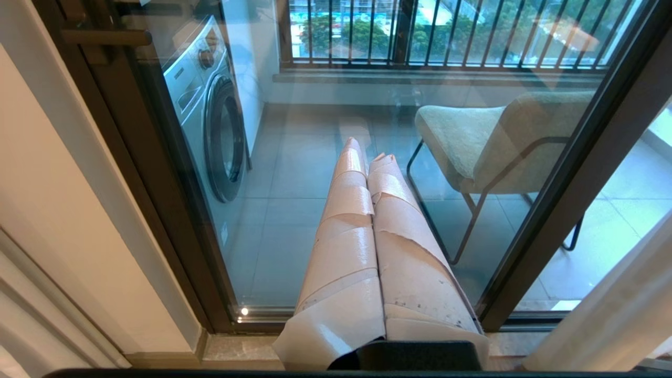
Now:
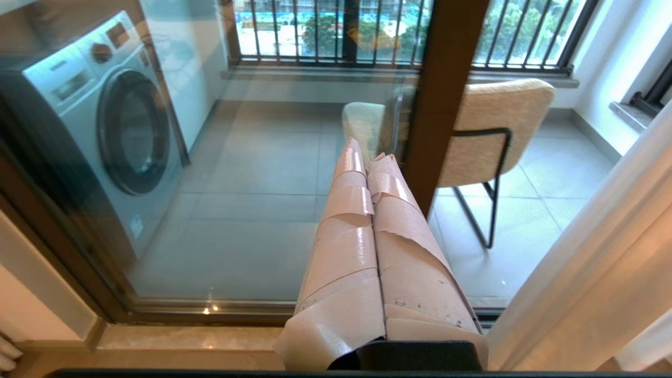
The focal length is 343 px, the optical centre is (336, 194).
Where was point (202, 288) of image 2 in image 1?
[295, 293]
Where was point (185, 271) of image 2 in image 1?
[281, 277]
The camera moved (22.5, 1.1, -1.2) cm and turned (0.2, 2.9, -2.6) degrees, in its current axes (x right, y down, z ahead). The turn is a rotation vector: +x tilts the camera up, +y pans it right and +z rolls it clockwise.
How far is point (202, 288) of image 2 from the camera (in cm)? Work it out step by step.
Match in image 1: (295, 293)
Lens distortion: small
Corrected for the turn = (295, 293) rotated by (-0.2, -2.9, 2.6) degrees = (273, 293)
Shift in x = 273 - 202 = 71 px
Pixels from centre = 273 - 336 = -63 px
Depth = (focal length * move right - pixels from centre * move ahead) / shift = (343 * 22.5 - (-63) * (-1.2)) / 71 = (7717.5 - 75.6) / 71 = 7641.9 / 71 = 107.6 cm
